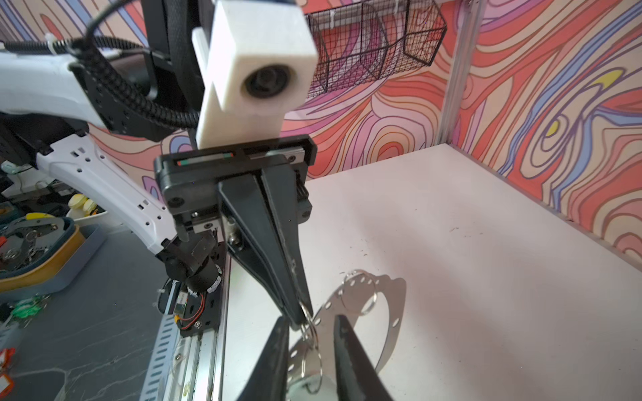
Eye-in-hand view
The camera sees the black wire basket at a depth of 22.1 inches.
